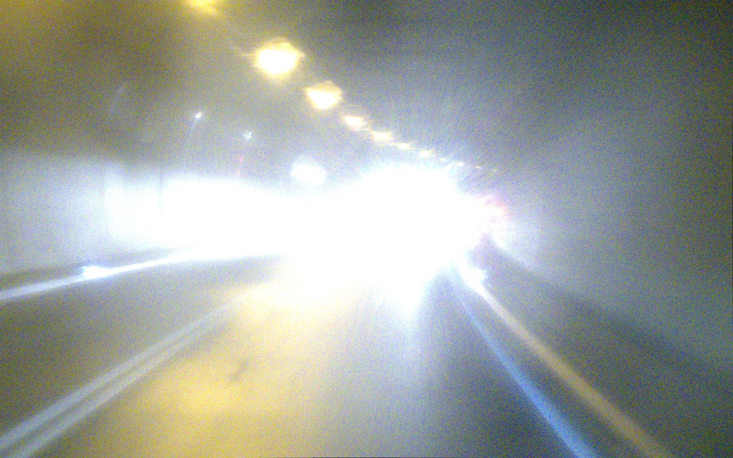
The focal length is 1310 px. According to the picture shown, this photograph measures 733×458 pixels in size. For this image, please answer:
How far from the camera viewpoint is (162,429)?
8943mm

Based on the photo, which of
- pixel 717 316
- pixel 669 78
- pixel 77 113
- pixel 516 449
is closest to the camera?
pixel 516 449

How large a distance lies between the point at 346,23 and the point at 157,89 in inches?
440

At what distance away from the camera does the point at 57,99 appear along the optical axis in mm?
27778

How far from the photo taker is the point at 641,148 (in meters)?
15.6

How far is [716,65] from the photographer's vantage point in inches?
462

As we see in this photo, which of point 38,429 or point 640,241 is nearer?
point 38,429

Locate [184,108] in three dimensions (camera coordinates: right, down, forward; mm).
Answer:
(-5429, -3474, 39503)

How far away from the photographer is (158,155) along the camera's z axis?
36.5 m

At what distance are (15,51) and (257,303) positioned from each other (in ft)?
25.0

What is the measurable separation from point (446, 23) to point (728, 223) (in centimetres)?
1448

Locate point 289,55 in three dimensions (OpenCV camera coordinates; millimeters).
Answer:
(-1715, -3826, 29904)

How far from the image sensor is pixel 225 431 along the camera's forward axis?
29.5 feet

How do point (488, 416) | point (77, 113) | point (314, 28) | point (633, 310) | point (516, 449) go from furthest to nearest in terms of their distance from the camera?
1. point (77, 113)
2. point (314, 28)
3. point (633, 310)
4. point (488, 416)
5. point (516, 449)

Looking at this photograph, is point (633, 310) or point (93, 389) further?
point (633, 310)

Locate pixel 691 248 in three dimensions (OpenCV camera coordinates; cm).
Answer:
(318, 23, 1270)

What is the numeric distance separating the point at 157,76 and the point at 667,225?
21506mm

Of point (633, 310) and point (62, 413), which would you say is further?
point (633, 310)

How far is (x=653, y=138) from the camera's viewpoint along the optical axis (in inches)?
586

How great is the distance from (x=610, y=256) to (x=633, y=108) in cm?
210

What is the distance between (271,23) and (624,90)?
9870mm

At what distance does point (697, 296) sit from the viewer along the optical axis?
12006mm

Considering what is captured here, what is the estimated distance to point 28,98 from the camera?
25684 millimetres
